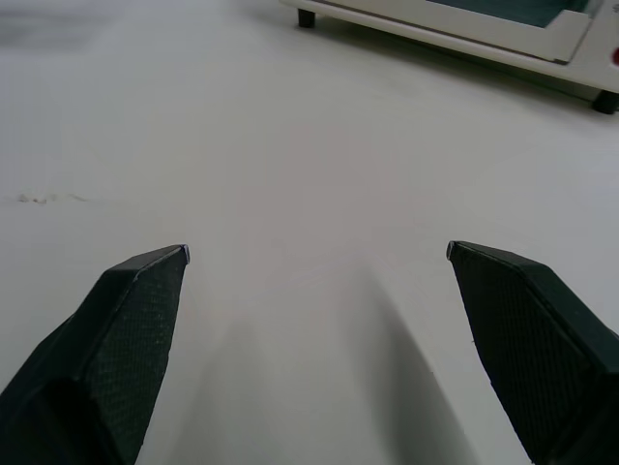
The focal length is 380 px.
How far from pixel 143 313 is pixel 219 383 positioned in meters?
0.04

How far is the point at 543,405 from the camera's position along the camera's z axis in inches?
2.53

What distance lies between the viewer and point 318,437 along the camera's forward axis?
3.81 inches

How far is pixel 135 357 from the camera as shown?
70mm

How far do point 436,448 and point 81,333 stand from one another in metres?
0.09

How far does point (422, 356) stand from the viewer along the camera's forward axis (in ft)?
0.38

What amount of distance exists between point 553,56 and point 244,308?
0.28m

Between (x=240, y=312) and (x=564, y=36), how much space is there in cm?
28.3

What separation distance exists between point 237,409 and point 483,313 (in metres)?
0.07

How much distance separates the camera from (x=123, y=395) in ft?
0.21

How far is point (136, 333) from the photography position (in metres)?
0.07

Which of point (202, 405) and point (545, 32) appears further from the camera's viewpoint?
point (545, 32)

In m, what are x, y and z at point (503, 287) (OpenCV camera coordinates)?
(0.041, 0.011, 0.077)

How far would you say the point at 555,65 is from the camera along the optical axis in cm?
26.7

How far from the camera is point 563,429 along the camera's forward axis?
0.199 feet

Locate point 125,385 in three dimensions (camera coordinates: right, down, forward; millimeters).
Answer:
(-31, 26, 65)

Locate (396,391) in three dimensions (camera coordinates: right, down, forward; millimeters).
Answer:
(26, 45, 107)

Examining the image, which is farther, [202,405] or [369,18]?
[369,18]

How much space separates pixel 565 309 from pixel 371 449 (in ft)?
0.20

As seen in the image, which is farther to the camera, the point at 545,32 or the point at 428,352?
the point at 545,32

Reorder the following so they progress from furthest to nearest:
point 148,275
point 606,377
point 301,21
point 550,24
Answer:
point 301,21 > point 550,24 > point 148,275 > point 606,377

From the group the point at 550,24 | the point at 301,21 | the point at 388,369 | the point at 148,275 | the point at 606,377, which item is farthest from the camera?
the point at 301,21

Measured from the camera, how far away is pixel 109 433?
60mm
